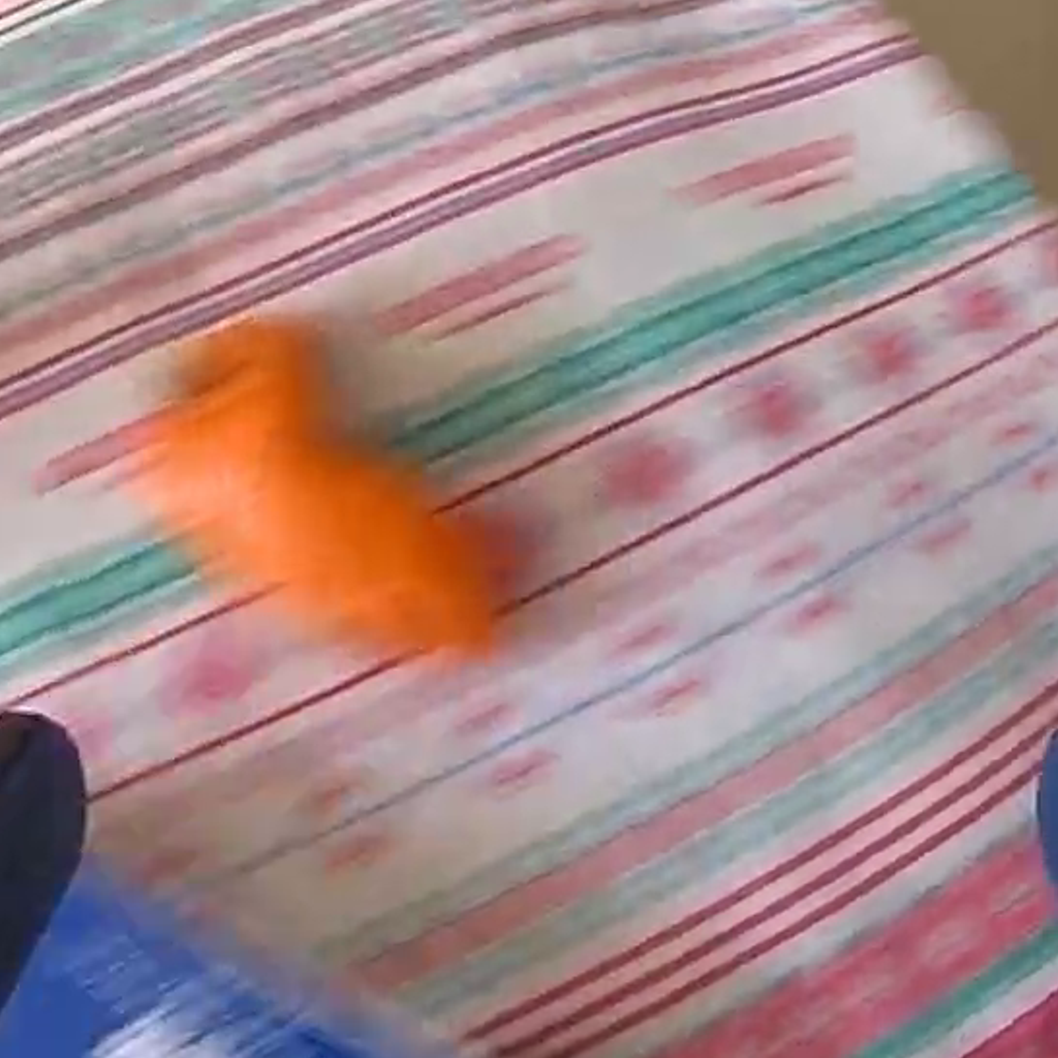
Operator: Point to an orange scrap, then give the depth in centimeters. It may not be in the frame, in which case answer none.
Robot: x=336, y=514, 18.6 centimeters
